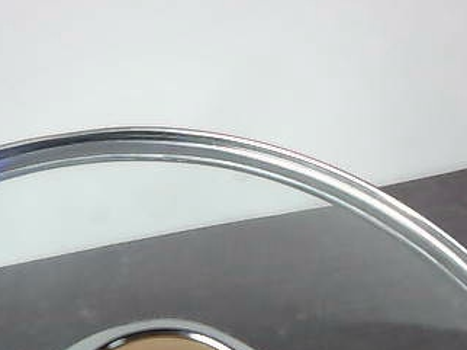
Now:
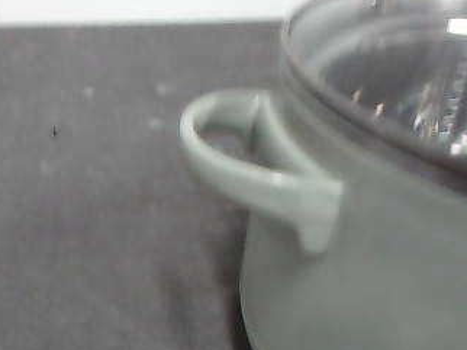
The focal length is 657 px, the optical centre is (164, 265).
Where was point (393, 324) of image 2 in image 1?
out of view
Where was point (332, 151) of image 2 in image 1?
out of view
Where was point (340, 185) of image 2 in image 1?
out of view
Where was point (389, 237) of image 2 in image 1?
out of view
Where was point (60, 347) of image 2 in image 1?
out of view
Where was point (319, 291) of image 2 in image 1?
out of view
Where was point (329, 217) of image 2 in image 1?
out of view
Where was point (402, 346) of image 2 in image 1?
out of view
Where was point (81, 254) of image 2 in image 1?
out of view
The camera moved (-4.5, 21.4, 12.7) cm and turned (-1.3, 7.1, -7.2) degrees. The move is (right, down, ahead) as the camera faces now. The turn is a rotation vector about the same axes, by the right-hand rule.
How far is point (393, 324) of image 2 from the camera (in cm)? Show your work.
Same point in image 1: out of view, so can't triangulate
Depth ≈ 19.1 cm
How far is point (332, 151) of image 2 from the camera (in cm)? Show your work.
Same point in image 1: out of view, so can't triangulate
Depth ≈ 19.0 cm
